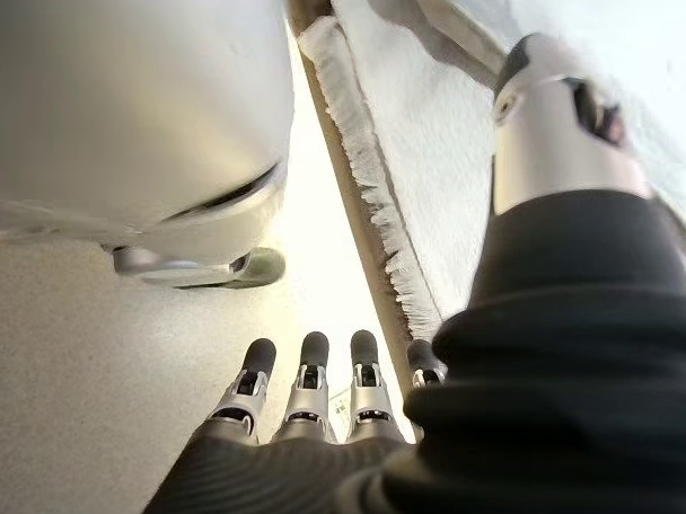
From the camera's point of view, is the surface at 632,129 or the surface at 299,143 farther away? Reply in plain English. -> I'd go with the surface at 299,143.
Depth estimate for the surface at 662,191, please. Reply in plain English. -> Looks like 28.5 centimeters.
camera to the surface at 295,17 distance pls
Reply in plain English. -> About 41.2 centimeters from the camera.
depth of the surface at 313,123
Reply in plain English. -> 48.8 centimeters.
For this image, determine the depth of the surface at 308,148. Reply in plain English. -> It's about 49.6 centimeters away.
